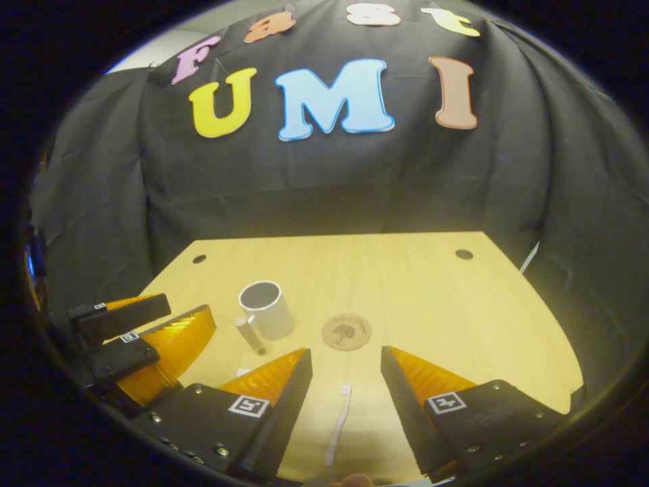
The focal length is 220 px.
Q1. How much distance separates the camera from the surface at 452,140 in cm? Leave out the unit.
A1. 53.5

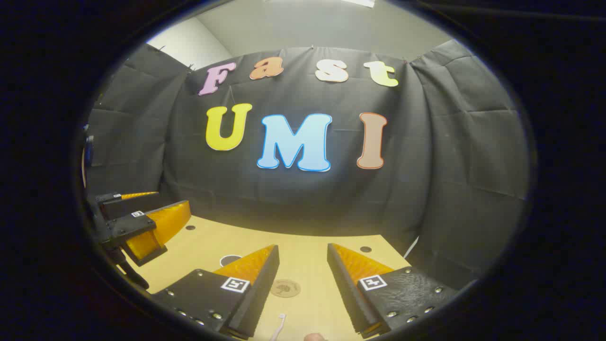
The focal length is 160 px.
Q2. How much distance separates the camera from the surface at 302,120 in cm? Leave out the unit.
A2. 70.3

